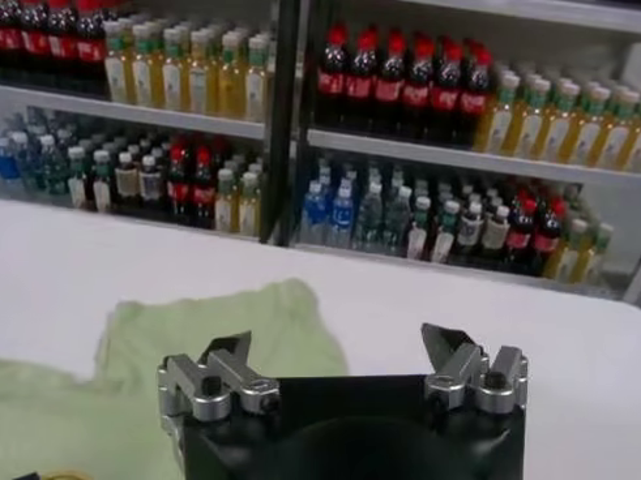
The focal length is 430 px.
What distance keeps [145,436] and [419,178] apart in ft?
3.866

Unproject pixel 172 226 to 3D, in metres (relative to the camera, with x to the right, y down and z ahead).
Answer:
(-0.427, -0.040, 1.248)

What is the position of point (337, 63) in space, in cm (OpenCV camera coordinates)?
(4.2, -43.3, 104.7)

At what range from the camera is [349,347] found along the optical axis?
0.336 metres

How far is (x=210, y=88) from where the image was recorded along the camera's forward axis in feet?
3.641

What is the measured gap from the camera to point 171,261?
41.1 centimetres

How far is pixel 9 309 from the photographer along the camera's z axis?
1.092 feet

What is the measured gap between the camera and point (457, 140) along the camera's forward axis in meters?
1.110

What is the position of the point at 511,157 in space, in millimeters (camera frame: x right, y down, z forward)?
(491, -213, 1087)

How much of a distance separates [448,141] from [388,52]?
0.272 metres

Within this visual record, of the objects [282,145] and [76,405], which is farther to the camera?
[282,145]

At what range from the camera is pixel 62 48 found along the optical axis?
3.583 feet

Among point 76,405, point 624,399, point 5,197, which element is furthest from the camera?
point 5,197

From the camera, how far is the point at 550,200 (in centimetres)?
118.0

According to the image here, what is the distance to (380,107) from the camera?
1.090m

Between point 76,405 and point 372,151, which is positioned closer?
point 76,405

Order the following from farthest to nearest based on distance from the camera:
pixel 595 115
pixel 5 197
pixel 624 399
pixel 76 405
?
1. pixel 5 197
2. pixel 595 115
3. pixel 624 399
4. pixel 76 405

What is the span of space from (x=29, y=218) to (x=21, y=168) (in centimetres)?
98.5

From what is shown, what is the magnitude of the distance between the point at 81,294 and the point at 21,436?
0.132m

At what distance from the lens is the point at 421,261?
1245 mm

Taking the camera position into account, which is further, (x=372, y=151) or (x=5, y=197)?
(x=5, y=197)

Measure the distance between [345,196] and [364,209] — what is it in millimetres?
65

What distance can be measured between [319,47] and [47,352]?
3.077 ft
